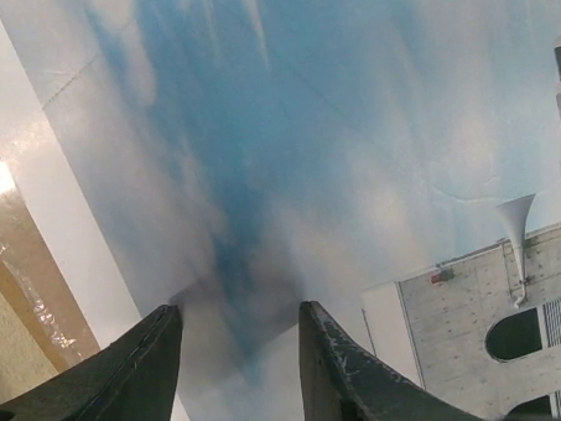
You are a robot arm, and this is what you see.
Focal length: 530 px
I'd like the distance from the camera to the point at [146, 303]. No need to be exact. Answer in a sentence.
It's 0.15 m away.

Please report the distance between the lens and the point at [109, 245]. No need to be exact. Answer in a sentence.
Its depth is about 0.14 m.

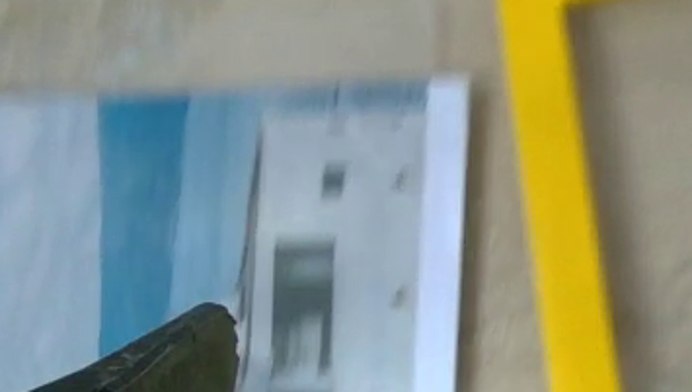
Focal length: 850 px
I'd like the distance from the camera to the point at [418, 141]. No need to be exact. Answer in a sentence.
It's 0.29 m away.

Please report the distance between the lens and the point at [303, 223]. No need to be exact. Answer in a sentence.
Its depth is about 0.30 m.

